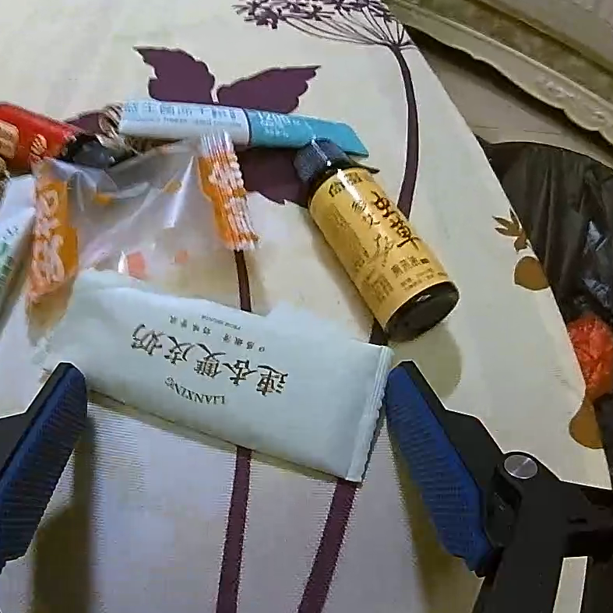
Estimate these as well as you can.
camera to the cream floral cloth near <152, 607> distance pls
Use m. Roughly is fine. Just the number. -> 0.09
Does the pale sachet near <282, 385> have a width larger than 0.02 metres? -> Yes.
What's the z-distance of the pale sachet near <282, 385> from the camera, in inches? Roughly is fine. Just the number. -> 5
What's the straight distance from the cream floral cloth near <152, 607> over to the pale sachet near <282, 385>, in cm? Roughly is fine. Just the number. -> 6
